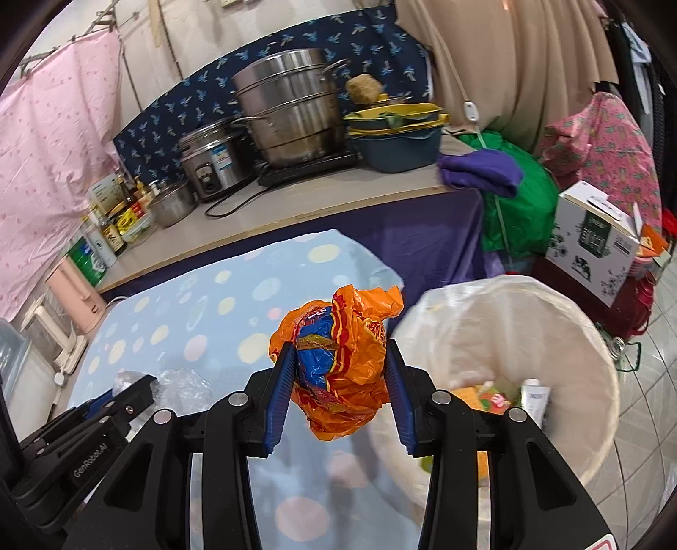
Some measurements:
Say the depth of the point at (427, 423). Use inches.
2.7 in.
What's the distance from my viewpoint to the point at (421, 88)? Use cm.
66.8 cm.
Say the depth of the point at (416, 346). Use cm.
25.0 cm.
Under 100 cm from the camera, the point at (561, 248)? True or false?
True.
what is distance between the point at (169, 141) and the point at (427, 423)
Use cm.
130.4 cm.
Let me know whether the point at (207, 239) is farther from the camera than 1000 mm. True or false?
False.
